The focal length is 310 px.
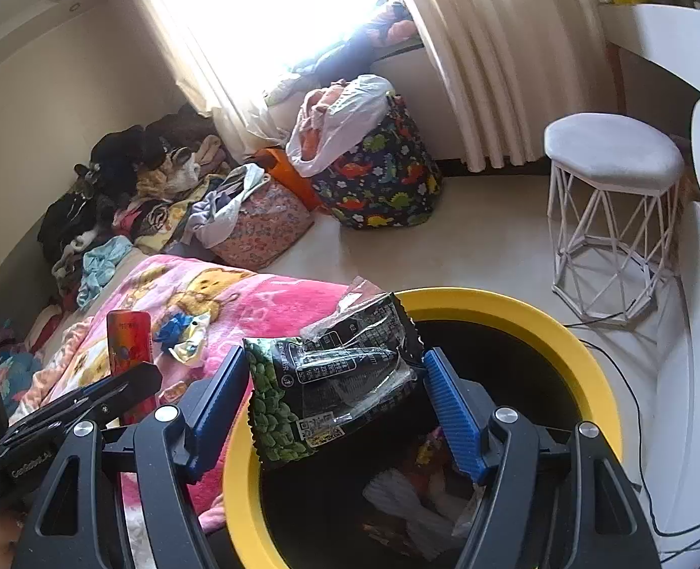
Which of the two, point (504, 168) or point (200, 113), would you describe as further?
point (200, 113)

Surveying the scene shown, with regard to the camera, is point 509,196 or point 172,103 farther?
point 172,103

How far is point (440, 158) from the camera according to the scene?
4.228 ft

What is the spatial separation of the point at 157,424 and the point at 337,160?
3.623 feet

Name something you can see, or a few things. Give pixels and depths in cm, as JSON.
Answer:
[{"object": "crumpled green-and-black snack bag", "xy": [329, 386], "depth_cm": 10.7}]

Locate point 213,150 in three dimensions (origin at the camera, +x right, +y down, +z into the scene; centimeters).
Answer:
(-83.9, -82.4, 164.2)

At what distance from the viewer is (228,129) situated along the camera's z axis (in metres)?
1.59

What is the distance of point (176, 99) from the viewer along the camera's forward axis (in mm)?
1834

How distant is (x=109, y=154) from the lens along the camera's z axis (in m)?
1.29

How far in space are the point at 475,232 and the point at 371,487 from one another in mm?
975

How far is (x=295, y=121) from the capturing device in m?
1.59

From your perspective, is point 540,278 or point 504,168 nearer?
point 540,278

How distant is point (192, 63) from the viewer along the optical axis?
130.1 centimetres

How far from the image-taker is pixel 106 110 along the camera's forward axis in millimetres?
1599

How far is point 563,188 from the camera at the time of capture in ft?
1.76

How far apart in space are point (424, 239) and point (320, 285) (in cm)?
85.1

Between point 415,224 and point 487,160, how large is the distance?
1.375ft

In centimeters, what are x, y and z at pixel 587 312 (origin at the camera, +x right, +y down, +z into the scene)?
(62.7, 8.0, 63.6)
